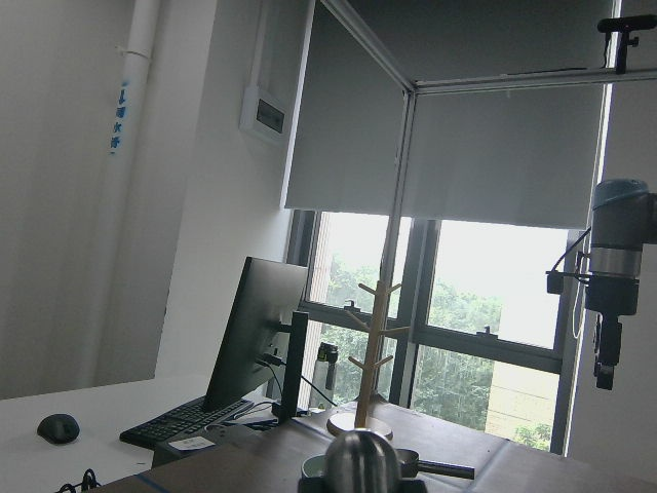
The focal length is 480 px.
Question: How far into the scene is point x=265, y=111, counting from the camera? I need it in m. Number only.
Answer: 2.82

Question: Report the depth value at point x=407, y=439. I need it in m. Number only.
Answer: 1.09

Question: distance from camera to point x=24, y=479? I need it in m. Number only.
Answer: 0.85

